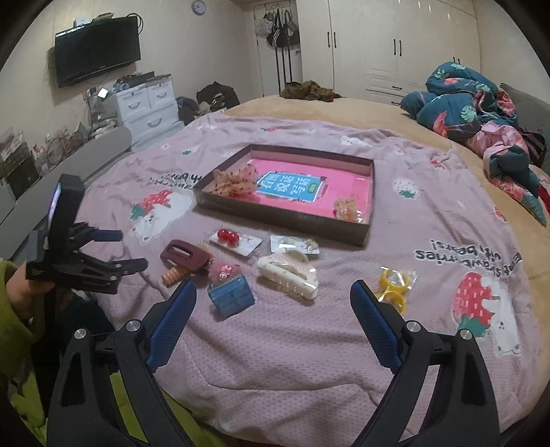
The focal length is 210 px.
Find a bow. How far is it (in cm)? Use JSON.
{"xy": [237, 182], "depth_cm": 39.3}
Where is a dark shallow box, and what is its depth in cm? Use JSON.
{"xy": [285, 217], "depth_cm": 30.5}
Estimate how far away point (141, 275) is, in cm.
25.6
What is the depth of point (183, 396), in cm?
15.9
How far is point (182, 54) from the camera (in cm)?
157.1
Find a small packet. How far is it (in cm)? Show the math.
Location: (347, 208)
Edge pixels: (333, 213), (357, 209)
Span in pixels = √((357 - 333)² + (213 - 209)²) = 24 px
Actual span ≈ 3.8 cm
Depth = focal length × actual span / span in pixels = 210 × 3.8 / 24 = 33.2 cm
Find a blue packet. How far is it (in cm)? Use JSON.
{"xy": [232, 296], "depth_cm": 21.1}
